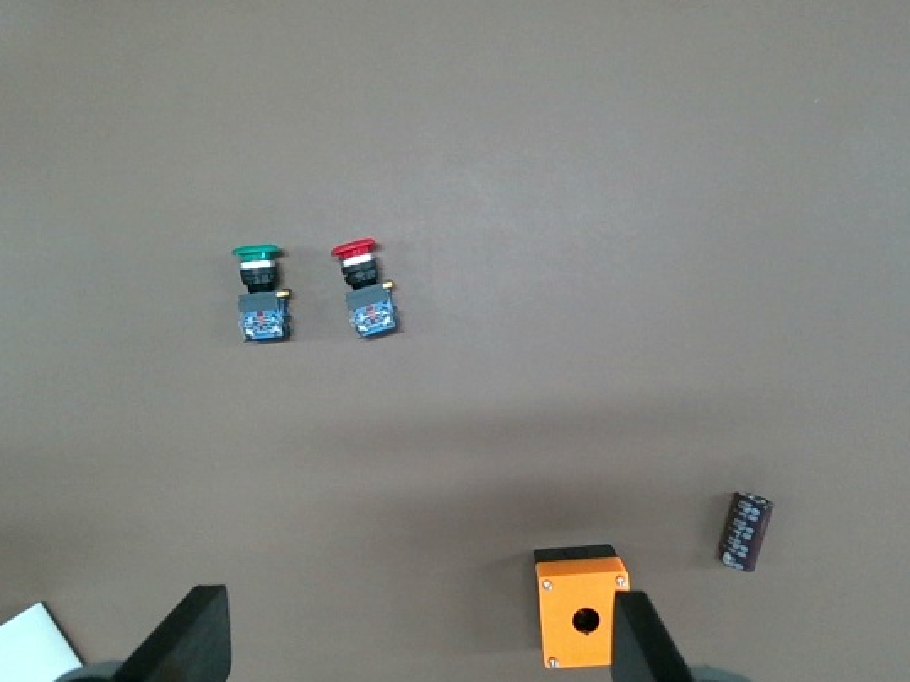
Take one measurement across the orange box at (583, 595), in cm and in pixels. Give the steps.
Physical span ~ 9.4 cm
Edges: (580, 548), (589, 666)
Span in pixels = sqrt((589 - 580)**2 + (666 - 548)**2) = 118 px
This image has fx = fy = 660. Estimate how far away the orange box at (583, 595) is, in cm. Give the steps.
Distance = focal length * physical span / span in pixels = 660 * 9.4 / 118 = 52.6 cm
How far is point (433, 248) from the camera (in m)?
0.558
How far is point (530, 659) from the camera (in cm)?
59.3
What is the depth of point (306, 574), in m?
0.590
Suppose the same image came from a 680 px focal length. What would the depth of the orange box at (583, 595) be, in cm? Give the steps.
Distance = focal length * physical span / span in pixels = 680 * 9.4 / 118 = 54.2 cm
